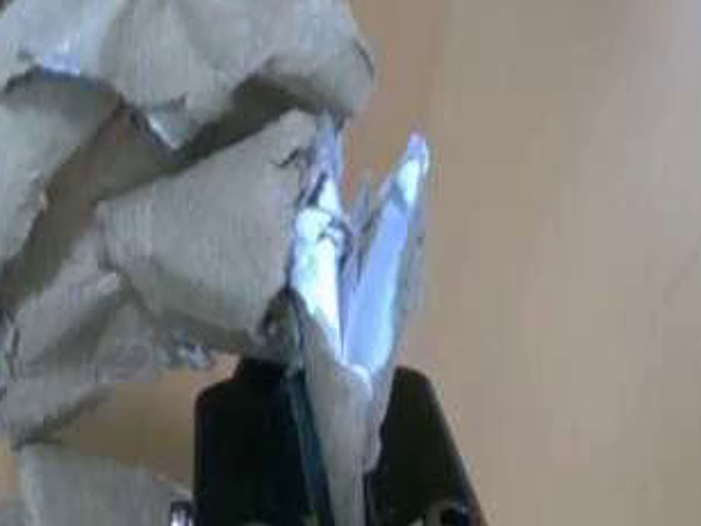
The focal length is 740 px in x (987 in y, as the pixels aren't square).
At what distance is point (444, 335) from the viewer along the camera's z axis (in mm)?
337

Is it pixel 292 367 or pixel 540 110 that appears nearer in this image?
pixel 292 367

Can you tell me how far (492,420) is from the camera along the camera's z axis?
12.28 inches

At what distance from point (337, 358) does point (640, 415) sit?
0.242m

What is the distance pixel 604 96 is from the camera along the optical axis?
0.470 m

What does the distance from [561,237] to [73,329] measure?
304mm

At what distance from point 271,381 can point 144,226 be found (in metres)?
0.029

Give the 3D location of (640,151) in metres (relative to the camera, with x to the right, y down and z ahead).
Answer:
(0.154, -0.044, 0.441)

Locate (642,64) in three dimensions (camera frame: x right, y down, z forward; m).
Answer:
(0.175, -0.089, 0.499)

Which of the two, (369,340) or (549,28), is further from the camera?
(549,28)

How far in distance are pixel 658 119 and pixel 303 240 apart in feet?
1.272

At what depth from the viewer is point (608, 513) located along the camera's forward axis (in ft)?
0.960

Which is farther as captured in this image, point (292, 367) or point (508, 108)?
point (508, 108)

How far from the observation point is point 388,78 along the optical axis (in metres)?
0.458

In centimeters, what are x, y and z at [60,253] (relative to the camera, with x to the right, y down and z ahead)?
(-5.0, -0.1, 12.2)

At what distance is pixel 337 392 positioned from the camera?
0.377ft

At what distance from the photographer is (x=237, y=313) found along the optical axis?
118 millimetres

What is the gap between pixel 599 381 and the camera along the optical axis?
332 millimetres

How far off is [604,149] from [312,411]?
0.356 meters

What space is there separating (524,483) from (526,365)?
0.162 ft

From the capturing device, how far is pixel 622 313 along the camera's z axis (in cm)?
36.1
